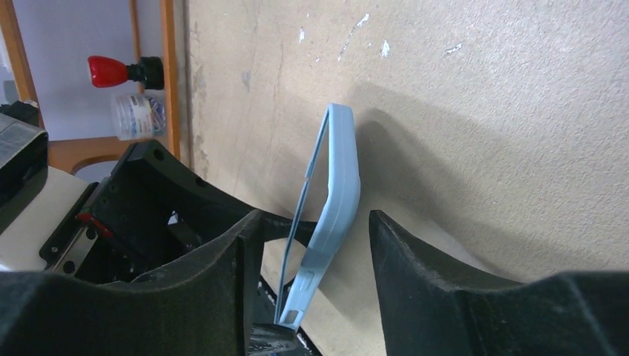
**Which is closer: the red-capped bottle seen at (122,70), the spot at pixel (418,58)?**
spot at pixel (418,58)

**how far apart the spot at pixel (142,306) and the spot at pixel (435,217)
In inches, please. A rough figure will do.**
5

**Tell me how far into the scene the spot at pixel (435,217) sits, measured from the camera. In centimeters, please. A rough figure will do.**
15

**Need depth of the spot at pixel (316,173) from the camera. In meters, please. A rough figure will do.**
0.22

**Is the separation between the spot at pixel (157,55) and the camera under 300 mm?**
No

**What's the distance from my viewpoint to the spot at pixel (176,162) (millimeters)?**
213

